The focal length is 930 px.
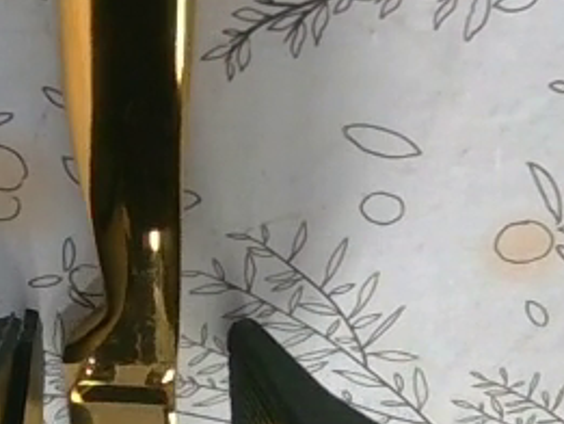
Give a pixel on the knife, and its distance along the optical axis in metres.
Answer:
(132, 9), 0.113 metres

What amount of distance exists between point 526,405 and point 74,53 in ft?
0.320

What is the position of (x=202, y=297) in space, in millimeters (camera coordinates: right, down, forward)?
(-13, 13, 145)

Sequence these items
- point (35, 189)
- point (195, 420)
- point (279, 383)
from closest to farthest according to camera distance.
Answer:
point (279, 383) → point (35, 189) → point (195, 420)

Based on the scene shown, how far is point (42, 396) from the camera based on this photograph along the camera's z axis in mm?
144

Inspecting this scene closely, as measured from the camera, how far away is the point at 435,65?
0.126 m

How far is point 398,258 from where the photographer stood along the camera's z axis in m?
0.144

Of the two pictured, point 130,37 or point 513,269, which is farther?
point 513,269

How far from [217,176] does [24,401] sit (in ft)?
0.136

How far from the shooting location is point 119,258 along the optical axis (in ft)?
0.440

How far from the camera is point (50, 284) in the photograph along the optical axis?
0.465 feet

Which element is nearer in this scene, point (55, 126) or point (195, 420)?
point (55, 126)

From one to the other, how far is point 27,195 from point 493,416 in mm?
88

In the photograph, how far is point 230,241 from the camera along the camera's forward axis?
5.50 inches

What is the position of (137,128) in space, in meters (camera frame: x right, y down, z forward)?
(-0.020, -0.011, 0.123)

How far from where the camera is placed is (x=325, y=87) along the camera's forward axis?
0.126 meters

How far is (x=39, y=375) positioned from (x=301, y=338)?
0.042 m

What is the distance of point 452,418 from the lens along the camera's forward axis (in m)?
0.165
